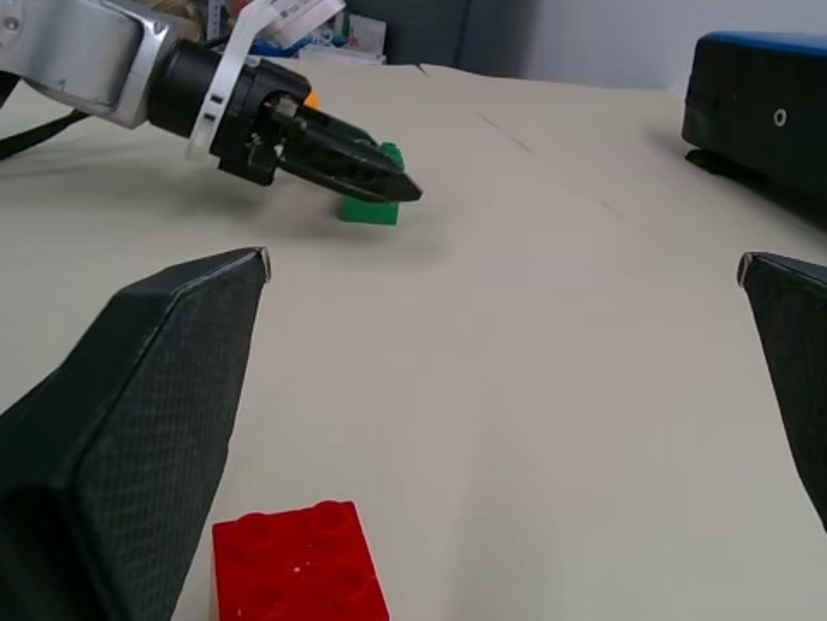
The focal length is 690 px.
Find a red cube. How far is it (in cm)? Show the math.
Location: (302, 578)
Edge pixels: (212, 571), (376, 571)
Span in the image = 376 - 212 = 164 px
Actual span ≈ 3.3 cm
Distance from the camera = focal length × actual span / span in the image = 690 × 3.3 / 164 = 13.9 cm
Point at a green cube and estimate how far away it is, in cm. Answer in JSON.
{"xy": [371, 211], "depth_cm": 38.8}
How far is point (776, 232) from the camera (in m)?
0.480
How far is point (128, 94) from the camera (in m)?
0.329
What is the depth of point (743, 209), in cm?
51.6
